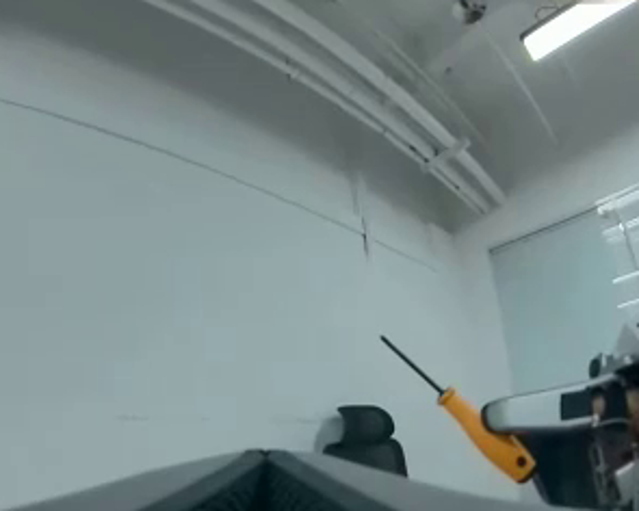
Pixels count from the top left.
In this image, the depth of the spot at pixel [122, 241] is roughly 1.05 m.
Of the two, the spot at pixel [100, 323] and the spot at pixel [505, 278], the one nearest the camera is the spot at pixel [100, 323].
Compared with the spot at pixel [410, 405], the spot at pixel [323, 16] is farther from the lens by 0.30 m.
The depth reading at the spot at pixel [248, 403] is 1.15 m.
